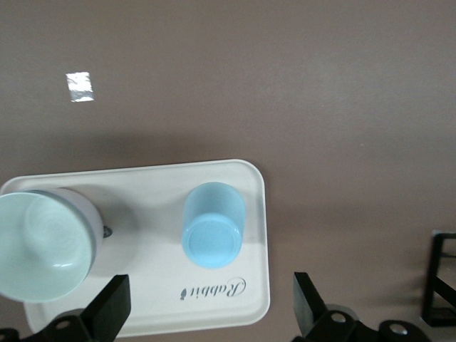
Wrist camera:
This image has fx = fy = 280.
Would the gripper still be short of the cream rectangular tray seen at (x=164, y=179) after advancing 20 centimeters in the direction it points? nope
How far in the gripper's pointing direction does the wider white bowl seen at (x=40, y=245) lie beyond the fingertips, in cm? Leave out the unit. 15
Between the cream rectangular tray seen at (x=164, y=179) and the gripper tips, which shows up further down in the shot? the gripper tips
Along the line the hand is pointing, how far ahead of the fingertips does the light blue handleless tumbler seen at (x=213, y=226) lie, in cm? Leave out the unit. 9
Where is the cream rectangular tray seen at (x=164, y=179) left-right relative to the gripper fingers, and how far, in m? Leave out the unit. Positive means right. -0.07
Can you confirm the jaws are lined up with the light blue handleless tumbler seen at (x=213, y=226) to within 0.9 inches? yep
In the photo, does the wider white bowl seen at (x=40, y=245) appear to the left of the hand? yep
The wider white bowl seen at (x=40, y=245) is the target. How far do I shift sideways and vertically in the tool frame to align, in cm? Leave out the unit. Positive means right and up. -21, -4
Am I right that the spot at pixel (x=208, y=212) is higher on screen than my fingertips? yep
